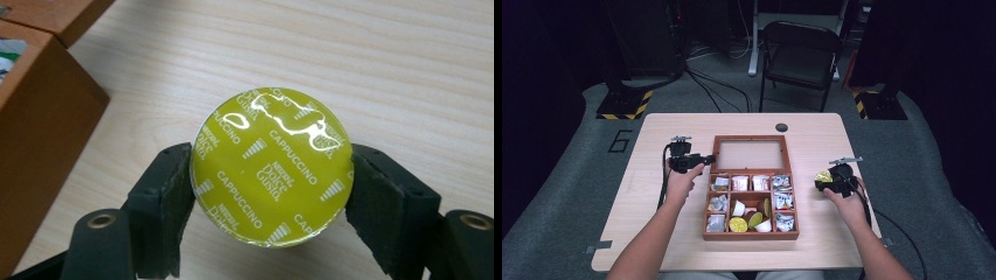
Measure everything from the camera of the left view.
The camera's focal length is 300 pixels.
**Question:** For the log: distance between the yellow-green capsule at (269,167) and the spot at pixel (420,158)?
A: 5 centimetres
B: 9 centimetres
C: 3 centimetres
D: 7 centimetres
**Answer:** B

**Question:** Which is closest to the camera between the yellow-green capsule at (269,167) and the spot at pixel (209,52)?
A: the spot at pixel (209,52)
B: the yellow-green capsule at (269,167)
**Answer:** B

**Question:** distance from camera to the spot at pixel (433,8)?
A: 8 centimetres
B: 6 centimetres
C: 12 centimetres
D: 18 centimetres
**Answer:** D

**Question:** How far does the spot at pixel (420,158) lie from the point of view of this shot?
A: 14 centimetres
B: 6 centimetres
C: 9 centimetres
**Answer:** A

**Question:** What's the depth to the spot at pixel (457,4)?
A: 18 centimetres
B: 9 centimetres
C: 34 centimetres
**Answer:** A

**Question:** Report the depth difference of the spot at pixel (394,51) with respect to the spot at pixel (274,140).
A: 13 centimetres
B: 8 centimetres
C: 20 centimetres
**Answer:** B

